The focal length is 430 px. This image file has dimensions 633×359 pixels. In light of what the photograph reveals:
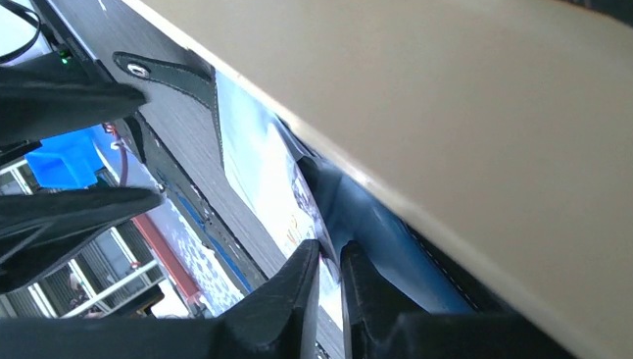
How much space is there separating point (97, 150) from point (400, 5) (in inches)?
33.39

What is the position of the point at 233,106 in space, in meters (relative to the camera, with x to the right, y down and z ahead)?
(-0.031, -0.027, 0.162)

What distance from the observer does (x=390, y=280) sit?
0.126 meters

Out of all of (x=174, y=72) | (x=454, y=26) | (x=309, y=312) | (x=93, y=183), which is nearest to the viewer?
(x=454, y=26)

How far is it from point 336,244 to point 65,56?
1.246 ft

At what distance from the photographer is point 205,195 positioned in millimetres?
324

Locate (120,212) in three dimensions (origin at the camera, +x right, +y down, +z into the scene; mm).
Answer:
(-75, 13, 164)

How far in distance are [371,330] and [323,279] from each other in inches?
3.95

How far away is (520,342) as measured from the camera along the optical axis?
31 mm

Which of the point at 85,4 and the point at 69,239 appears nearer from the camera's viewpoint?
the point at 69,239

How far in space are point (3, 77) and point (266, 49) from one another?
0.145 m

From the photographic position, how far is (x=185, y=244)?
544 mm

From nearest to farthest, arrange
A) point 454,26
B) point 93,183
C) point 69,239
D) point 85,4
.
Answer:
point 454,26
point 69,239
point 85,4
point 93,183

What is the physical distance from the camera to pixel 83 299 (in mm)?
3408

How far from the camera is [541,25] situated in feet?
0.170

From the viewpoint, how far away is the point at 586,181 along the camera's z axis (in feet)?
0.130

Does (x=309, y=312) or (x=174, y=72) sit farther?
(x=174, y=72)

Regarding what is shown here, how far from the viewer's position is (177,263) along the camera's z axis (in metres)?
0.751

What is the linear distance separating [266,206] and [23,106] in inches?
3.84

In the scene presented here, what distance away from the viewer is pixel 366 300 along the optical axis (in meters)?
0.087

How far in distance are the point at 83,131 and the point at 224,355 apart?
82.2cm

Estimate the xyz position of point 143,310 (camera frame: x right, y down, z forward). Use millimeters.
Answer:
(-1502, 1143, 3713)

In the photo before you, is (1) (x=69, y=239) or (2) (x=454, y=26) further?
(1) (x=69, y=239)
